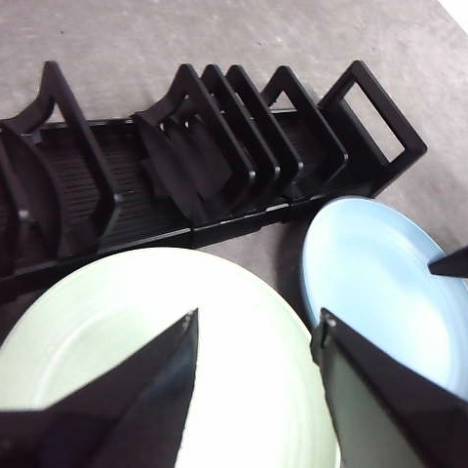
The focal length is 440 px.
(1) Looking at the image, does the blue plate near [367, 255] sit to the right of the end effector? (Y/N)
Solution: Y
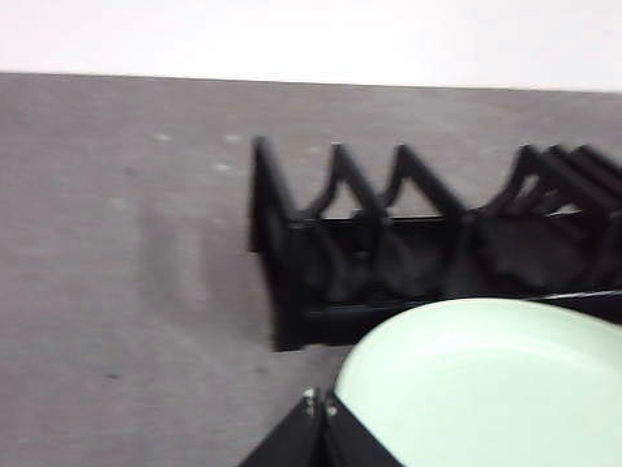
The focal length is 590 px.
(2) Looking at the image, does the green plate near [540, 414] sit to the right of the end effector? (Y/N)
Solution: Y
